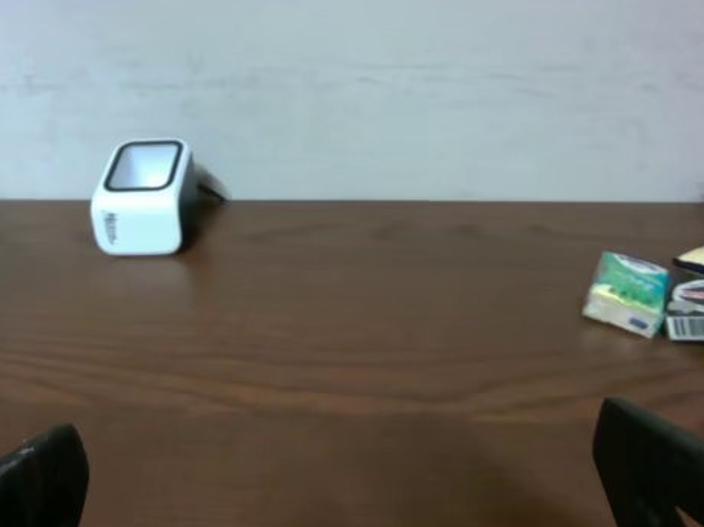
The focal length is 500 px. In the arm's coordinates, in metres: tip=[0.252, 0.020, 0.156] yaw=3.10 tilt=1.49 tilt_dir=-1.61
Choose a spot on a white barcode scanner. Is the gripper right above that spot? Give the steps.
White barcode scanner: at (143, 198)
Spot straight below the gripper: below the picture
Gap right in the picture ≈ -0.180 m
Gap up in the picture ≈ 0.392 m
Picture right, in the arm's axes = (cos(yaw), sin(yaw)) = (cos(3.10), sin(3.10)) = (-0.999, 0.042)
Picture up, in the arm's axes = (-sin(yaw), cos(yaw)) = (-0.042, -0.999)
Move = gap right · picture right + gap up · picture up = -0.180 · (-0.999, 0.042) + 0.392 · (-0.042, -0.999) = (0.163, -0.399) m
Target = tip + move = (0.252, 0.020) + (0.163, -0.399) = (0.415, -0.379) m
Length of the move = √(0.163² + (-0.399)²) = 0.431 m
Lined up (within 0.02 m)? 0.431 ≥ 0.02, so no
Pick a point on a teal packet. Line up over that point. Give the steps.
Teal packet: at (626, 298)
Spot straight below the gripper: below the picture
Gap right in the picture ≈ 0.224 m
Gap up in the picture ≈ 0.254 m
Picture right, in the arm's axes = (cos(yaw), sin(yaw)) = (cos(3.10), sin(3.10)) = (-0.999, 0.042)
Picture up, in the arm's axes = (-sin(yaw), cos(yaw)) = (-0.042, -0.999)
Move = gap right · picture right + gap up · picture up = 0.224 · (-0.999, 0.042) + 0.254 · (-0.042, -0.999) = (-0.234, -0.244) m
Target = tip + move = (0.252, 0.020) + (-0.234, -0.244) = (0.018, -0.224) m
Length of the move = √((-0.234)² + (-0.244)²) = 0.338 m
Lined up to begin with (within 0.02 m)? 0.338 ≥ 0.02, so no
